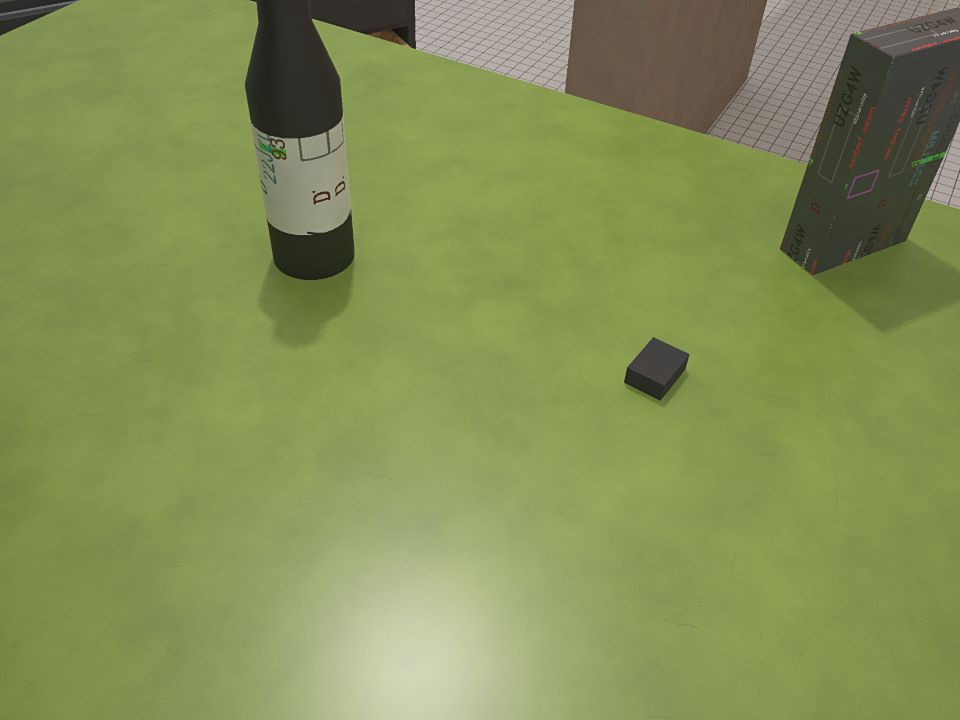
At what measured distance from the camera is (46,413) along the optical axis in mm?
548

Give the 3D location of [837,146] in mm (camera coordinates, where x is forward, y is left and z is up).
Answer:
(607, -242, 144)

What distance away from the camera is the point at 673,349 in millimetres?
585

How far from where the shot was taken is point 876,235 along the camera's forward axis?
67.4 cm

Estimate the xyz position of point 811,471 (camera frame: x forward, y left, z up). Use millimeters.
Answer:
(534, -197, -66)

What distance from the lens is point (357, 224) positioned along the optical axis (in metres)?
0.696

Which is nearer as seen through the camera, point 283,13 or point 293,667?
point 293,667

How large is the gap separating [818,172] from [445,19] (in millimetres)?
1952

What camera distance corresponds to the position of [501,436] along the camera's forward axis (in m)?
0.546

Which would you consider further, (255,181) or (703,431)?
(255,181)

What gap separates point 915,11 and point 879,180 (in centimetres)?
228.3

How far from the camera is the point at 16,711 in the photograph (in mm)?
417

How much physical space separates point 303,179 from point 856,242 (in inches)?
15.91

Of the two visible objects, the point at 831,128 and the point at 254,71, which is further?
the point at 831,128

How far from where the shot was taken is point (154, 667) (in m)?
0.435

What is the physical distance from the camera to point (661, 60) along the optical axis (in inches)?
58.18

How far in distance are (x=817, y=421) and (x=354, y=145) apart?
446mm

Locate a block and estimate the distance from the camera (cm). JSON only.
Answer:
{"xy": [656, 368], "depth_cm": 57.2}
